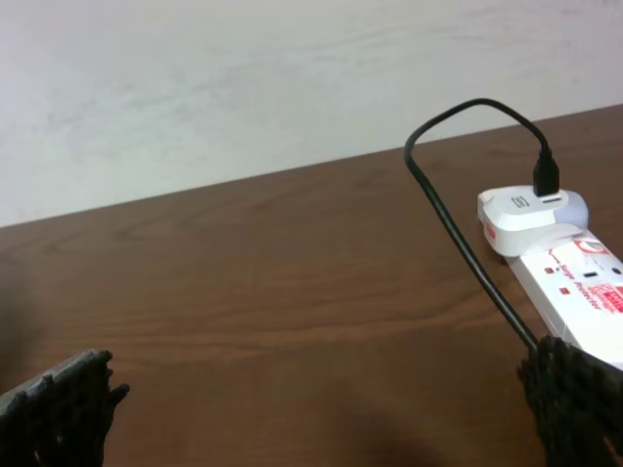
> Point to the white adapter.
(x=528, y=212)
